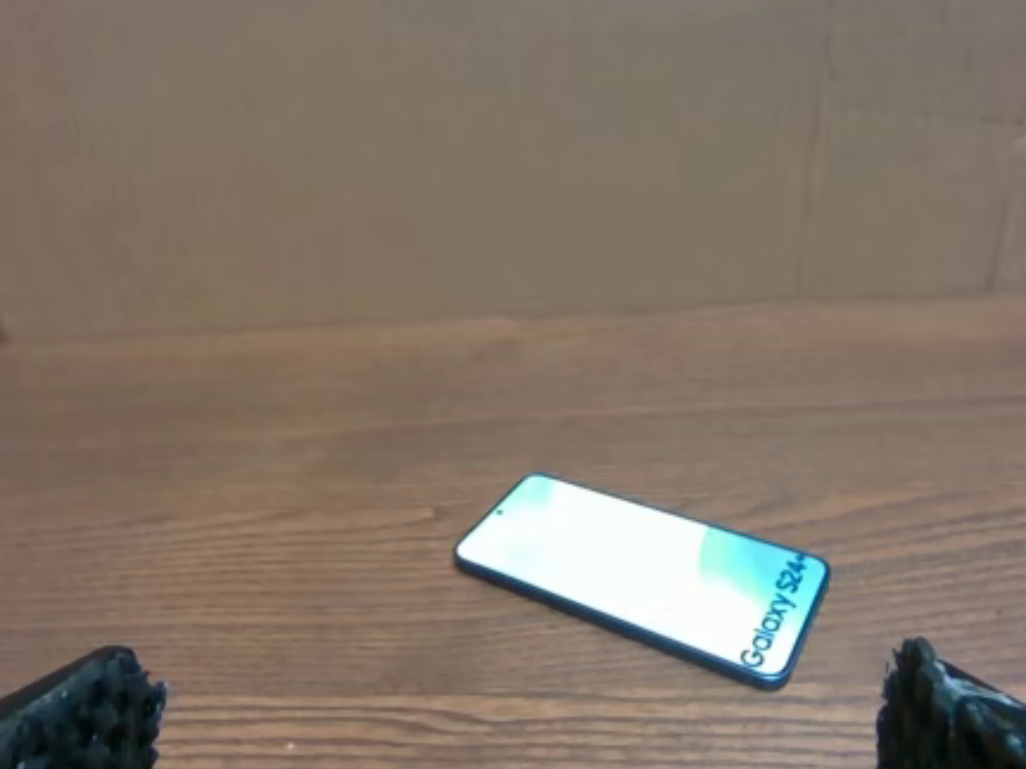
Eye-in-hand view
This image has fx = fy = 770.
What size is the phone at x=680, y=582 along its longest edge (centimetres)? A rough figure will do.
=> 16 cm
